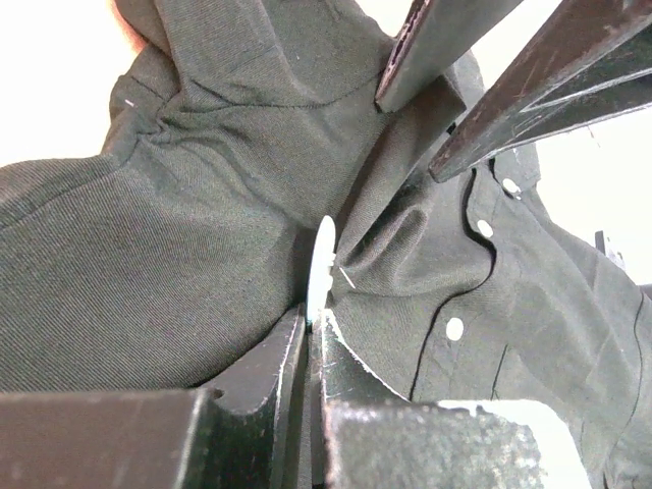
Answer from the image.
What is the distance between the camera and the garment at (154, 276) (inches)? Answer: 4.5
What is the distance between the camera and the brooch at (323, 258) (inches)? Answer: 5.8
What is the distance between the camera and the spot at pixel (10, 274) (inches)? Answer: 3.5
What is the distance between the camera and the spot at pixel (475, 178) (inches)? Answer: 10.1
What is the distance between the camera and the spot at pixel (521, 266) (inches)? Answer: 9.3
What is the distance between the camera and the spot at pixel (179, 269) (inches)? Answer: 4.7
